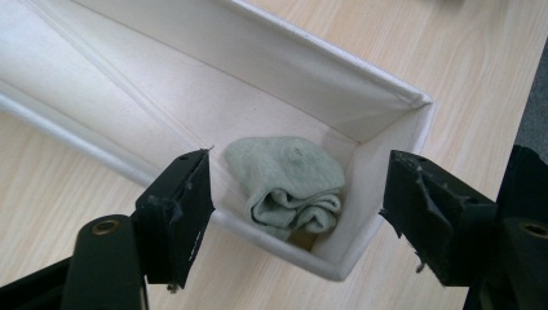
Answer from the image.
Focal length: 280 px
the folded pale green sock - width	3.0 inches.
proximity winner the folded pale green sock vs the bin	The bin.
